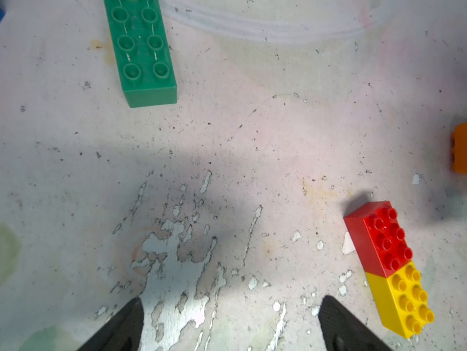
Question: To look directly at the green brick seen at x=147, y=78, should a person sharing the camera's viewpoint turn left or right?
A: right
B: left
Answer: B

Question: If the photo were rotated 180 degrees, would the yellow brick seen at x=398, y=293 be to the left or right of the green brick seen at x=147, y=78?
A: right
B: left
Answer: B

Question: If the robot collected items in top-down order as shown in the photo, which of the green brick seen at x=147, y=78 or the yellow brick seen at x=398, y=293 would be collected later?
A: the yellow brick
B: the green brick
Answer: A

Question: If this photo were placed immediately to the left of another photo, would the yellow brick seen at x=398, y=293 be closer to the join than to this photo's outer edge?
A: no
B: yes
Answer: B

